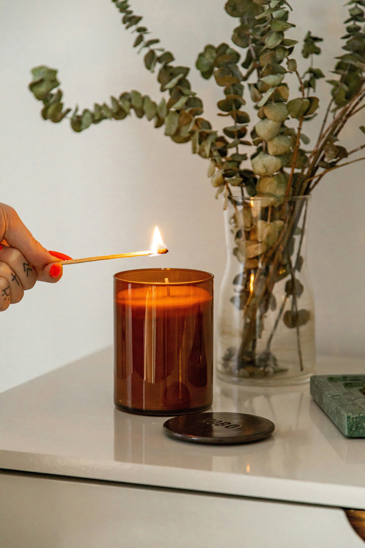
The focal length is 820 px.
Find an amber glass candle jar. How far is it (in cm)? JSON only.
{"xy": [163, 341], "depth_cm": 70.2}
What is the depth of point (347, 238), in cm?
96.2
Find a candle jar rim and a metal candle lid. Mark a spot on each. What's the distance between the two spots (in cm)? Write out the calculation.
Candle jar rim: pixel (164, 283), depth ≈ 70.7 cm
Metal candle lid: pixel (218, 427), depth ≈ 66.3 cm
Gap across the image ≈ 12.4 cm
Depth gap = 70.7 − 66.3 = 4.4 cm
Total distance = √(gap across the image² + depth gap²) = √(12.4² + 4.4²) = 13.2 cm
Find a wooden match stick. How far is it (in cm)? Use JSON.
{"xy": [112, 256], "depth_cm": 67.2}
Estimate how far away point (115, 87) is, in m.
1.038
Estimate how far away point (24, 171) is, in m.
1.093
